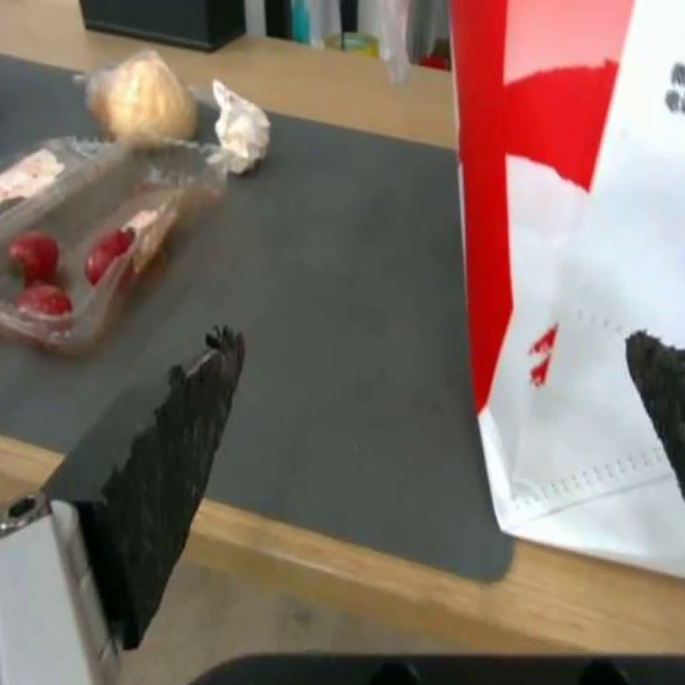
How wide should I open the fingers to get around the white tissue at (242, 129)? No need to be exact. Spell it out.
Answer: Five centimetres.
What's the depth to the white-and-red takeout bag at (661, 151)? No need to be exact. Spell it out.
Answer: Sixteen centimetres.
